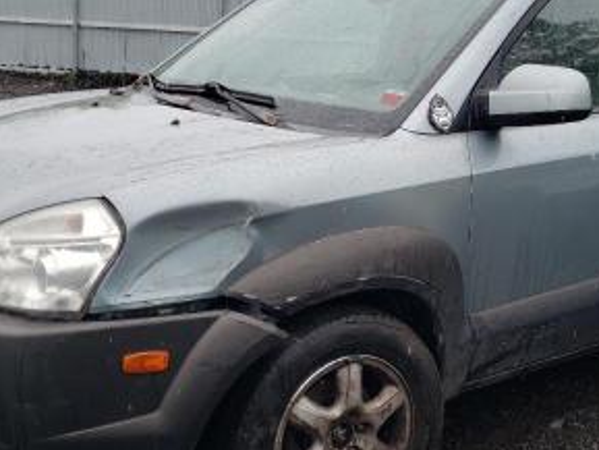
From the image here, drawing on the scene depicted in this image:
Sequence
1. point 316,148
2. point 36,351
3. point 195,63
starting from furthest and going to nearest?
point 195,63, point 316,148, point 36,351

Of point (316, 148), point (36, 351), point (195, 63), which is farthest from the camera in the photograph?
point (195, 63)

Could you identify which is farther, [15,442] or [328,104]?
[328,104]

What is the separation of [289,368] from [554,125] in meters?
1.22

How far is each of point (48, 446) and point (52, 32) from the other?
1725cm

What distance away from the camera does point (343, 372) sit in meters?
2.91

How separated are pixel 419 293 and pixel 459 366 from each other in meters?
0.35

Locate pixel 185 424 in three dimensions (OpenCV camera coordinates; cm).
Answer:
(-28, 49, 263)

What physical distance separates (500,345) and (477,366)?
3.9 inches

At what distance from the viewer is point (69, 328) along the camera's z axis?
251 centimetres

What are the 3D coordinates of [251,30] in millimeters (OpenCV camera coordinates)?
(-173, -724, 4017)

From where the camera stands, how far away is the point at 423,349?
3031mm

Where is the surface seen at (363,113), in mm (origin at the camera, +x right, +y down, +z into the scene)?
(193, -333, 3178)

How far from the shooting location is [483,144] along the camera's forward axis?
10.3ft

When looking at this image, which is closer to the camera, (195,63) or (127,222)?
(127,222)

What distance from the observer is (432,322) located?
3083 millimetres

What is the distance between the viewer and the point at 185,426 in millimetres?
2635

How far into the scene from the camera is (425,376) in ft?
9.99

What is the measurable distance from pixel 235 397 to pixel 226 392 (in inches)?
1.9

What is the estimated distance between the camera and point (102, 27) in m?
18.2

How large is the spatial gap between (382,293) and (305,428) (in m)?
0.43

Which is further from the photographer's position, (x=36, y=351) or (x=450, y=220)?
(x=450, y=220)

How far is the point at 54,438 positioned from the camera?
256 centimetres
